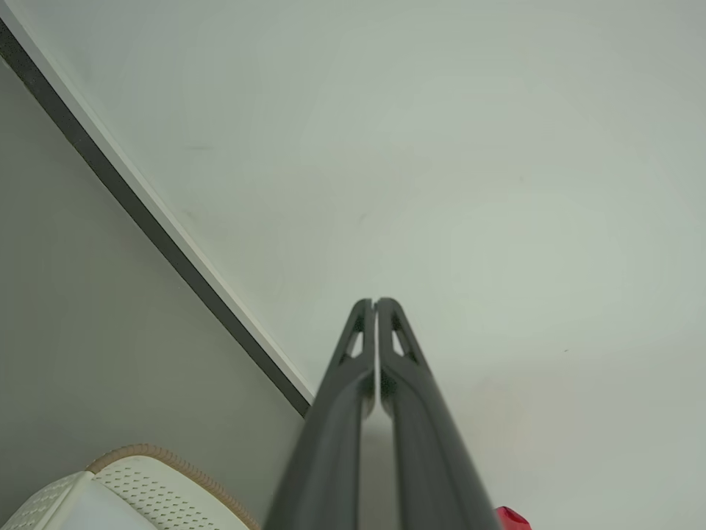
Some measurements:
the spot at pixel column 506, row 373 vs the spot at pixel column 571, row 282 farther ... the spot at pixel column 506, row 373
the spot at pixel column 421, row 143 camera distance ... 515 mm
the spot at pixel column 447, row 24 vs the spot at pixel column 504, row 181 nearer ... the spot at pixel column 447, row 24
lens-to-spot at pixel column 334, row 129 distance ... 523 mm
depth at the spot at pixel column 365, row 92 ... 493 mm
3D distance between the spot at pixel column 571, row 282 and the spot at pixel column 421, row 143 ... 342 mm
